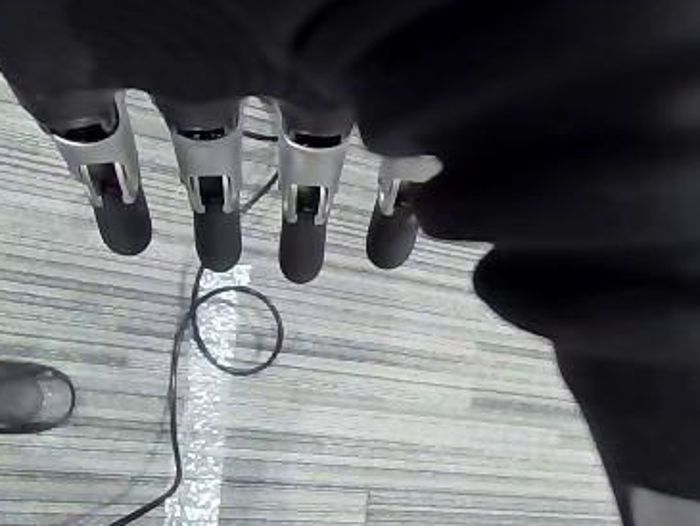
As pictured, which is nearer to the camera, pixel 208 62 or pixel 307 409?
pixel 208 62

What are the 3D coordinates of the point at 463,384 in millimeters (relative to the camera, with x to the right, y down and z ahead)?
(153, 169, 800)

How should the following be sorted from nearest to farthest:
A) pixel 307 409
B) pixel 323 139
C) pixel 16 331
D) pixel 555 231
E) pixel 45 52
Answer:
pixel 555 231 < pixel 45 52 < pixel 323 139 < pixel 16 331 < pixel 307 409

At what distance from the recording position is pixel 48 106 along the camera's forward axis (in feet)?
0.339

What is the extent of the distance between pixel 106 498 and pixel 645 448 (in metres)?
0.611

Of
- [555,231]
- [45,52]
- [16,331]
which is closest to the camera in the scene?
[555,231]

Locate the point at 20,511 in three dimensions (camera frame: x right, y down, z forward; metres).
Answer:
(-0.328, 0.247, 0.522)

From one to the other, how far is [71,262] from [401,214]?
20.02 inches

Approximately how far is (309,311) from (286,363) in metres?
0.069

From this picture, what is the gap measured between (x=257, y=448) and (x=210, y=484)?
0.225 ft

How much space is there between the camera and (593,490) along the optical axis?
90.2 centimetres

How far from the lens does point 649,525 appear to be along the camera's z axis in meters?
0.077

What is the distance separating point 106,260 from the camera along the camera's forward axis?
1.914 ft

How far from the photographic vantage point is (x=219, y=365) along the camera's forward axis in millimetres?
640

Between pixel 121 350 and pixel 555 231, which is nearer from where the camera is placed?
pixel 555 231

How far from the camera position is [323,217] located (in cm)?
16.3

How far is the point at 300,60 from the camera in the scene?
7.9 centimetres

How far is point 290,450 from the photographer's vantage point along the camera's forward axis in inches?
26.51

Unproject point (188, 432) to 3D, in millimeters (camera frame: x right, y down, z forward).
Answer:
(-180, 191, 617)

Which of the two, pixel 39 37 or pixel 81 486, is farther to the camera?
pixel 81 486

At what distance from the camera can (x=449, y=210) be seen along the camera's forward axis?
7.3 centimetres

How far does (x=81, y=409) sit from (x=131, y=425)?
5.5 centimetres

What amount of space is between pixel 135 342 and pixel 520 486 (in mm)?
583
